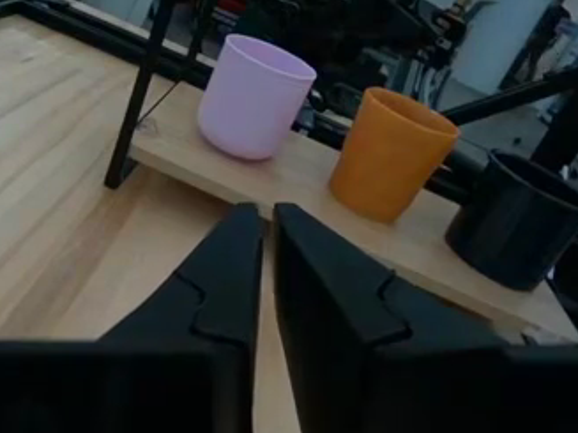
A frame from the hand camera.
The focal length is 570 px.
<question>Pulling the black mug located at column 513, row 228 to centre it in the picture: is the trailing edge its left or right side?</question>
<answer>right</answer>
<question>Would a block dropped immediately to the image-left of the black mug located at column 513, row 228 crowd the space between the black mug located at column 513, row 228 and the orange mug located at column 400, row 140?</question>
<answer>yes</answer>
<question>Plotting raw top-origin pixel (x, y) centers on a standard y-up chart, which point sits nearer the chart's top, the orange mug located at column 400, row 140 or the black mug located at column 513, row 228?</question>
<answer>the black mug</answer>
